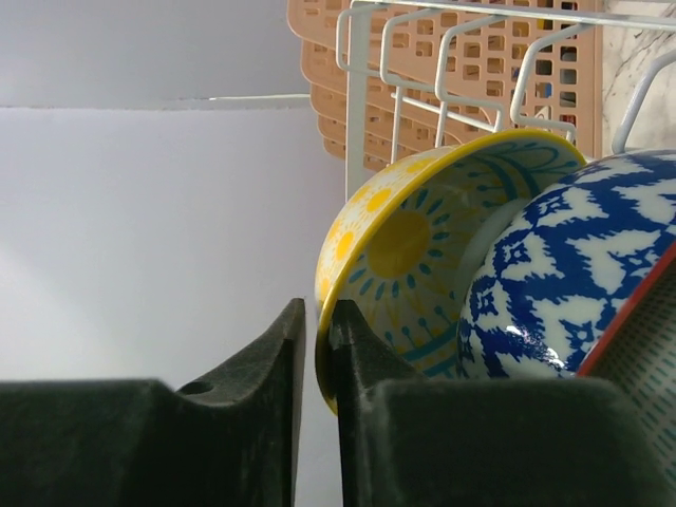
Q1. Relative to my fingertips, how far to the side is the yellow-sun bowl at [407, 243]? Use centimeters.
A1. Right: 3.8 centimeters

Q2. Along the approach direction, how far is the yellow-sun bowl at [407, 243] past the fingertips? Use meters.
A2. 0.042 meters

